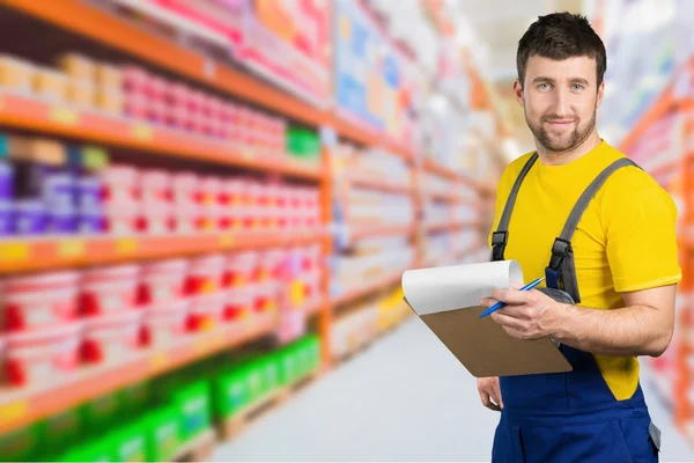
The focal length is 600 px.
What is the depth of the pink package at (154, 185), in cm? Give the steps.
Edge pixels: (156, 169), (156, 201)
True size ≈ 12.5 cm
Size in the image = 201 - 169 = 32 px
Depth = focal length * true size / size in the image = 600 * 12.5 / 32 = 234.4 cm
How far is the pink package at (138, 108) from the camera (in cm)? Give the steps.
Edge pixels: (136, 93), (137, 118)
True size ≈ 9.2 cm
Size in the image = sqrt((137 - 136)^2 + (118 - 93)^2) = 25 px
Depth = focal length * true size / size in the image = 600 * 9.2 / 25 = 220.8 cm
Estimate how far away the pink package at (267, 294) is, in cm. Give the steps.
Edge pixels: (265, 280), (265, 311)
True size ≈ 16.2 cm
Size in the image = 311 - 280 = 31 px
Depth = focal length * true size / size in the image = 600 * 16.2 / 31 = 313.5 cm
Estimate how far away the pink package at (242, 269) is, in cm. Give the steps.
Edge pixels: (240, 251), (240, 286)
True size ≈ 16.9 cm
Size in the image = 286 - 251 = 35 px
Depth = focal length * true size / size in the image = 600 * 16.9 / 35 = 289.7 cm
